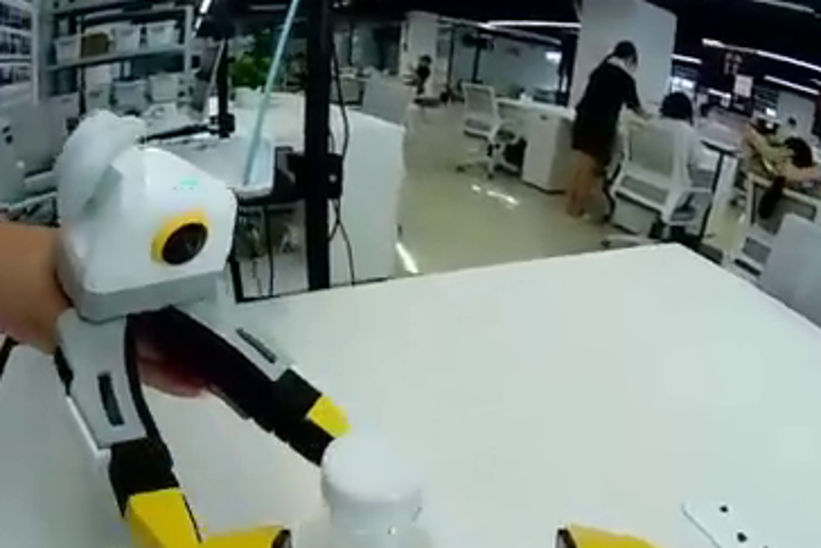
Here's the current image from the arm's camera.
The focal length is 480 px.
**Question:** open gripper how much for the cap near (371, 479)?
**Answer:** 1.1 inches.

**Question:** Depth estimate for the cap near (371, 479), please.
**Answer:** 5.2 inches.

